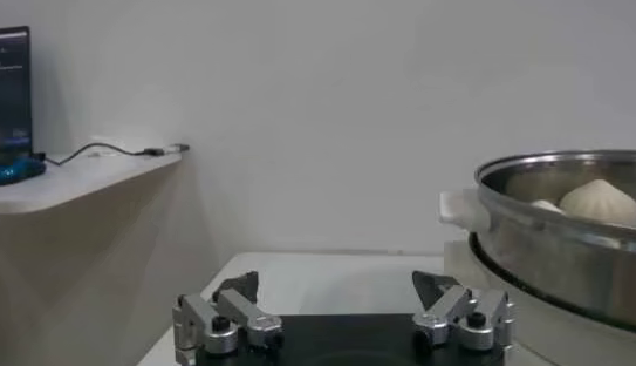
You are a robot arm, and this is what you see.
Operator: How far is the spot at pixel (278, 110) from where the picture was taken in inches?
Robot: about 28.2in
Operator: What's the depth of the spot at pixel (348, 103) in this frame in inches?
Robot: about 27.0in
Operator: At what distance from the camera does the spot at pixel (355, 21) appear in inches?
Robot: about 25.5in
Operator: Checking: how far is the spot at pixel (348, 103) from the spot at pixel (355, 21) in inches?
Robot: about 5.3in
